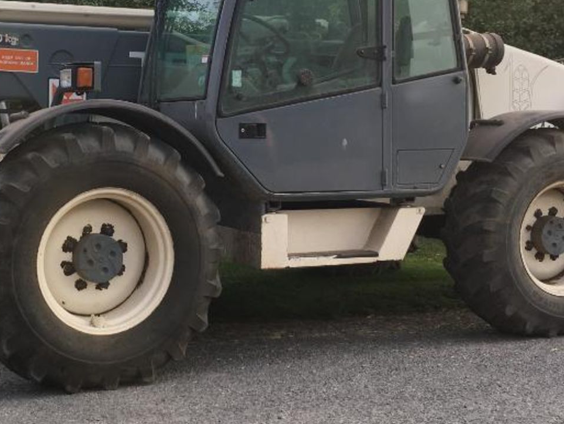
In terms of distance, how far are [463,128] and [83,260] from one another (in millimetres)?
2549

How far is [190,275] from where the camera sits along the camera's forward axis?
5.02 meters

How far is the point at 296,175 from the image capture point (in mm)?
5541

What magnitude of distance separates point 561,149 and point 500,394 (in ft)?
6.63

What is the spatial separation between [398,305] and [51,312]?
3.49 meters

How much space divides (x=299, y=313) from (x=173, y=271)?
2328 millimetres

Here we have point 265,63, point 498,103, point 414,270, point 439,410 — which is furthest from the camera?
point 414,270

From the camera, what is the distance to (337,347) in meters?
5.97

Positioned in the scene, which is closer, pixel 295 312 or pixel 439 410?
pixel 439 410

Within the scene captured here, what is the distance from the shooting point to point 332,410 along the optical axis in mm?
4536

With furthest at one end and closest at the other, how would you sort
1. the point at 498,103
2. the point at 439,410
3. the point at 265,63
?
the point at 498,103 → the point at 265,63 → the point at 439,410

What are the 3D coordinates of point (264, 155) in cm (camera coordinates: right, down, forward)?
(-10, -31, 543)

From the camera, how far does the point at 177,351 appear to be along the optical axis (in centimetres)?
501

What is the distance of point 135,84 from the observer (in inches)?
247

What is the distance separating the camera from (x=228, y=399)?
185 inches

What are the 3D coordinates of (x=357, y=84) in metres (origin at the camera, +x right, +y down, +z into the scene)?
(0.43, -0.73, 5.67)

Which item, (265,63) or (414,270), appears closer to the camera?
(265,63)

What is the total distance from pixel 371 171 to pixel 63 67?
1969 mm

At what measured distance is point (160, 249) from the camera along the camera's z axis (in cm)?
502

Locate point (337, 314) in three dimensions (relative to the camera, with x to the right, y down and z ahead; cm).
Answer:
(40, 73, 718)

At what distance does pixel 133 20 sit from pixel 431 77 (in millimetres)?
2013

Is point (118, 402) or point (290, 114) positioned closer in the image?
point (118, 402)

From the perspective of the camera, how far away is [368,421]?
437cm
